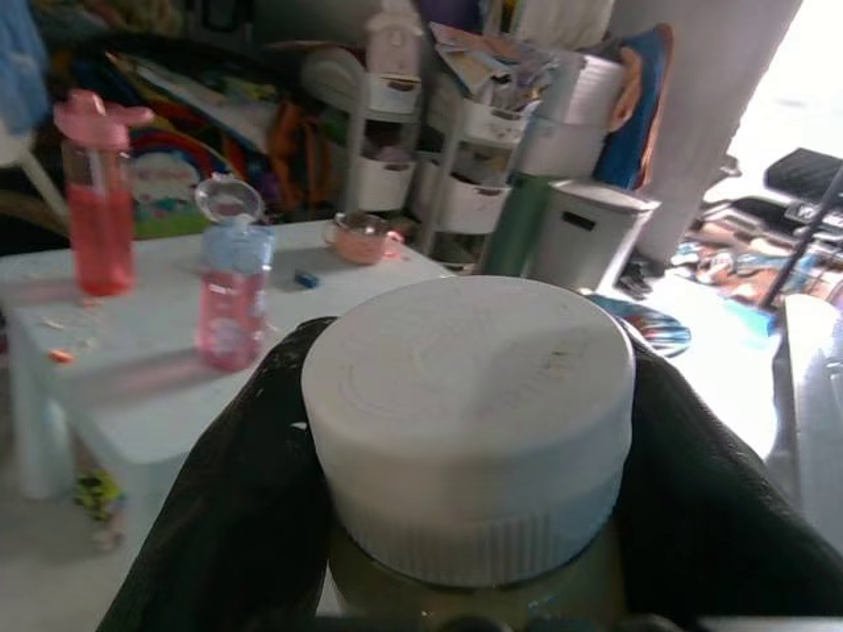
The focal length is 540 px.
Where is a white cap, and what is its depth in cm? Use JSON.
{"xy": [469, 400], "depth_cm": 5.8}
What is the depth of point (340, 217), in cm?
107.7
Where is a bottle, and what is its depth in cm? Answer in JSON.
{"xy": [95, 148], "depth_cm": 68.9}
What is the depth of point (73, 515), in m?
0.95
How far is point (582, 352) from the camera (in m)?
0.06
